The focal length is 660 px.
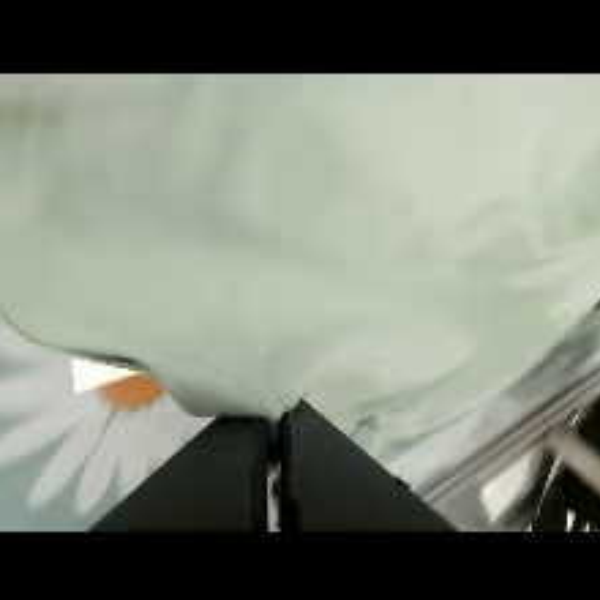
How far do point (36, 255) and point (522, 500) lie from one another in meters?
0.596

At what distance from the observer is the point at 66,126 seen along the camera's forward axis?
172 mm

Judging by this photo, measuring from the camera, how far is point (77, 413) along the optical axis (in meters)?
0.227

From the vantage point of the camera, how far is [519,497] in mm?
646

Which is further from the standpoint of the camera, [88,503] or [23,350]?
[88,503]

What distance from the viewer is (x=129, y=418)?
24.6 centimetres

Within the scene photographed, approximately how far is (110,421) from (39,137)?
112mm

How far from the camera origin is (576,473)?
652 mm

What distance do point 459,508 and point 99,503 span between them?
37.0 centimetres

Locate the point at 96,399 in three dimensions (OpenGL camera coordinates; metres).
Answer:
(-0.072, -0.035, -0.230)

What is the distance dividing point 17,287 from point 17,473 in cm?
7.5

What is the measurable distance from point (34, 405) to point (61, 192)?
7.5 cm

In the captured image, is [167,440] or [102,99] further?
[167,440]

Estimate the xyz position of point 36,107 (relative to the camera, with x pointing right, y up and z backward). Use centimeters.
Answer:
(-6.6, 4.9, -16.4)

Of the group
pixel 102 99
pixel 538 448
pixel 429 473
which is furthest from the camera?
pixel 538 448

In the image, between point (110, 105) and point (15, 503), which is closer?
point (110, 105)

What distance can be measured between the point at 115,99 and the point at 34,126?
2.3 cm

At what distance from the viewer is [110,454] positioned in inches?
9.74

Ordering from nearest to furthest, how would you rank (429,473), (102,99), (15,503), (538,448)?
1. (102,99)
2. (15,503)
3. (429,473)
4. (538,448)

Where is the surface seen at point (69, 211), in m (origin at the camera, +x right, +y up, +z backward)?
(-0.065, 0.025, -0.184)

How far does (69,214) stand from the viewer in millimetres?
185

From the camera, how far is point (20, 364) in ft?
0.661

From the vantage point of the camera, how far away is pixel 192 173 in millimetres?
206
